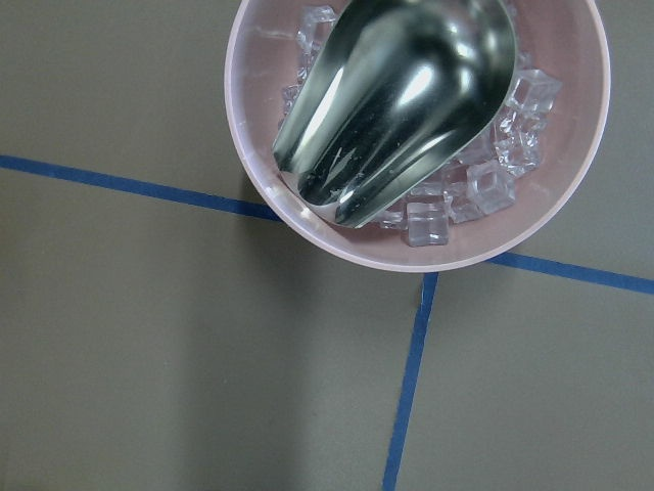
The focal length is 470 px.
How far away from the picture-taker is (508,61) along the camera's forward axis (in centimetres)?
24.4

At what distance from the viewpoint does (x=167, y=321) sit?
351 mm

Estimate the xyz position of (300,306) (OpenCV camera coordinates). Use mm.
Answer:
(-20, 46, 347)

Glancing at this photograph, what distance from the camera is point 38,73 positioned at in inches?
13.84

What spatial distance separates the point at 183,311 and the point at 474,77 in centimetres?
25.2

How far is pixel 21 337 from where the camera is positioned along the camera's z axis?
0.356 m

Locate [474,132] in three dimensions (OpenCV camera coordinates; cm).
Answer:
(7.8, -6.0, 25.3)

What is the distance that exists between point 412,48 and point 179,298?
0.234 meters

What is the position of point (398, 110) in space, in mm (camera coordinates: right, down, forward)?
(39, -75, 267)

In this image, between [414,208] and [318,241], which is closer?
[318,241]

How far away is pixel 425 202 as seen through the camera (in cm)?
29.5

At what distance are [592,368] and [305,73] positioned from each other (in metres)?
0.287

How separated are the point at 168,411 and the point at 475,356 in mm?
231

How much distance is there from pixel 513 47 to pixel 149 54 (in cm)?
25.3

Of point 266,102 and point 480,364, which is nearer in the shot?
point 266,102

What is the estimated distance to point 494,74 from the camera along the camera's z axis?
249mm

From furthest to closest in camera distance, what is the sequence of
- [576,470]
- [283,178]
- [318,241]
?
[576,470], [283,178], [318,241]

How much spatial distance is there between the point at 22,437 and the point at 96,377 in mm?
75

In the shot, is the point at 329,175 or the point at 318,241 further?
the point at 329,175

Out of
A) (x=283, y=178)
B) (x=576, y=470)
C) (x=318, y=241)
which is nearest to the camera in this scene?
(x=318, y=241)

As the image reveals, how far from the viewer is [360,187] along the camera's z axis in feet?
0.917

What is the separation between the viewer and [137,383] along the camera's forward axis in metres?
0.353

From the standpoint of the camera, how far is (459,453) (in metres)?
0.343
